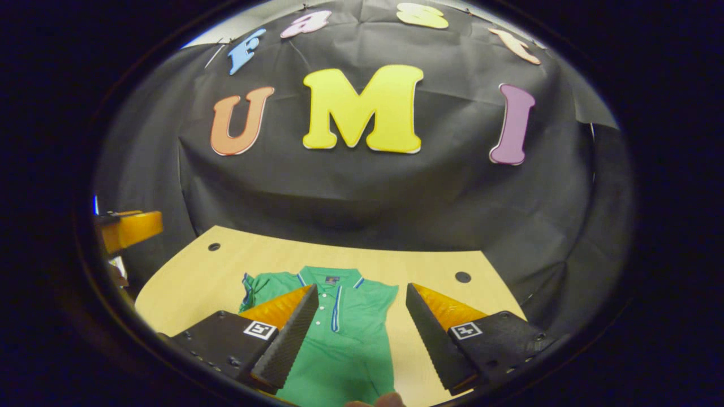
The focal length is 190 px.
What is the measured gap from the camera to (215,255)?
45.4 cm

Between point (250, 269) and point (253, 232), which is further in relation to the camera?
point (253, 232)

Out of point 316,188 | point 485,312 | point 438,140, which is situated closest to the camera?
point 485,312

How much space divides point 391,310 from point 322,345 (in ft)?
0.523

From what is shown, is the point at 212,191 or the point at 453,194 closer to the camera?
the point at 453,194

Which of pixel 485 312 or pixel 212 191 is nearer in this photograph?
pixel 485 312

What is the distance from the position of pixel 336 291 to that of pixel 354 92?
54.2 centimetres

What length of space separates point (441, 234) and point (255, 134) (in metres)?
0.698

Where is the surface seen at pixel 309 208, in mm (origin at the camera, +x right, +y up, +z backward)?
(-153, 44, -566)

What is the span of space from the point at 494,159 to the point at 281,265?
0.650m

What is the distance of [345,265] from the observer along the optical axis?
18.75 inches

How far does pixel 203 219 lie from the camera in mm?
713

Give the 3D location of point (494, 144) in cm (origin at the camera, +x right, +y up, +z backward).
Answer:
(34.8, 22.2, -34.1)

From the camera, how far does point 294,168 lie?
1.667 ft

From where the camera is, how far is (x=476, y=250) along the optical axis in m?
0.533

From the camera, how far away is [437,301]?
0.351 feet

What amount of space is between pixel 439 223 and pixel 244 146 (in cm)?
69.3

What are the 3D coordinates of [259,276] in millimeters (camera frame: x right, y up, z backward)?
(-240, -153, -387)

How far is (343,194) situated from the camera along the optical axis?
515mm

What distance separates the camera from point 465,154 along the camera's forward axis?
380mm

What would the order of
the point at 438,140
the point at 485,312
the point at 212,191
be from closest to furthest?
the point at 485,312, the point at 438,140, the point at 212,191

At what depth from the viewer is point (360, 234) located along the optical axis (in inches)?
23.01

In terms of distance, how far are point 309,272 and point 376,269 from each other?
16.9cm
